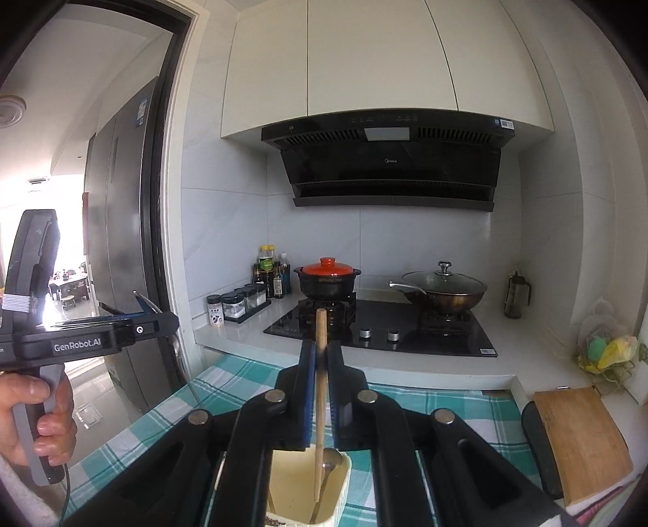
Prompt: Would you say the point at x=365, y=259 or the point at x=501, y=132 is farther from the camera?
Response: The point at x=365, y=259.

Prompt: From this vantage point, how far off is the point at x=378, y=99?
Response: About 61.8 centimeters.

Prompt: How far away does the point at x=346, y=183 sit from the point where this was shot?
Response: About 98.0 centimeters.

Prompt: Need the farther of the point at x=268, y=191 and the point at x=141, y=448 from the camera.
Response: The point at x=268, y=191.

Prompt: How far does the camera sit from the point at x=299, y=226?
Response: About 121.5 centimeters.

